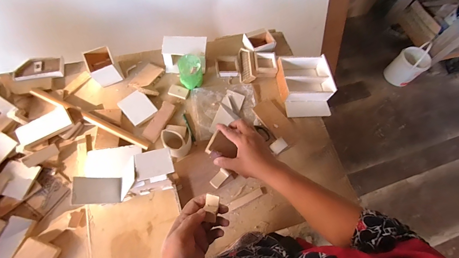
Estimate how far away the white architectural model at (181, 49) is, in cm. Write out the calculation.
Opposite edges: (161, 52), (205, 52)
Actual size parallel to the image plane: about 11.7 cm
Apparent size = 205 - 161 = 44 px
Focal length: about 230 px
Depth = focal length * actual size / apparent size = 230 * 11.7 / 44 = 61.2 cm
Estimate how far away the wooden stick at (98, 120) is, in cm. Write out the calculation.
Opposite edges: (31, 89), (149, 147)
Actual size parallel to the image plane: about 31.1 cm
Apparent size = sqrt((149 - 31)^2 + (147 - 89)^2) = 131 px
Depth = focal length * actual size / apparent size = 230 * 31.1 / 131 = 54.6 cm
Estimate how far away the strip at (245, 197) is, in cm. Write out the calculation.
Opposite edges: (229, 208), (266, 188)
Actual size parallel to the image plane: about 9.3 cm
Apparent size = sqrt((266 - 229)^2 + (208 - 188)^2) = 42 px
Depth = focal length * actual size / apparent size = 230 * 9.3 / 42 = 50.9 cm
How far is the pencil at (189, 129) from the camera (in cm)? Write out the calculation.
Opposite edges: (183, 112), (195, 142)
Actual size parallel to the image plane: about 7.9 cm
Apparent size = sqrt((195 - 183)^2 + (142 - 112)^2) = 32 px
Depth = focal length * actual size / apparent size = 230 * 7.9 / 32 = 56.8 cm
